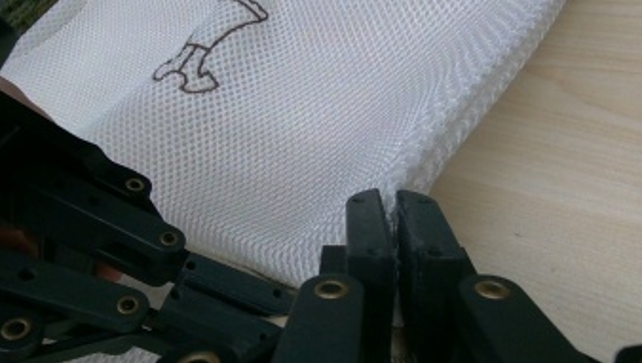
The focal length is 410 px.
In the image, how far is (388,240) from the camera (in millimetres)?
81

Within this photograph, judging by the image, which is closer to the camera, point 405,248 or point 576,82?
point 405,248

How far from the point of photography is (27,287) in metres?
0.097

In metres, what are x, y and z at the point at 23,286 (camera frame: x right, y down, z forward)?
(-0.067, 0.024, 0.097)

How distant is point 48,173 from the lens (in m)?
0.122

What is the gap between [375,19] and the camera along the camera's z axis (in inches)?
8.89

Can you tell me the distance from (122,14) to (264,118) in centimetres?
17.9

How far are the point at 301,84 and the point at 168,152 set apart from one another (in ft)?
0.250

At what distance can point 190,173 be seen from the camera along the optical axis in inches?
8.11

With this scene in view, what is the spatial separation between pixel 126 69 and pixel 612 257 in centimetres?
28.6

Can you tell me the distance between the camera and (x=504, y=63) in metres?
0.157

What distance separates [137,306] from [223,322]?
2.1cm

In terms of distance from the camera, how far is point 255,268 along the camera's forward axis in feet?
0.559

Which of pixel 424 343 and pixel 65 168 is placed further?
pixel 65 168

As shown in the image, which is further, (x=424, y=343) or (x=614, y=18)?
(x=614, y=18)

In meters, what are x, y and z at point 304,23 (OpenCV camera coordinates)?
(-0.009, -0.091, 0.243)

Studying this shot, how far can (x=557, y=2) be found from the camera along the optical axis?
0.182 meters
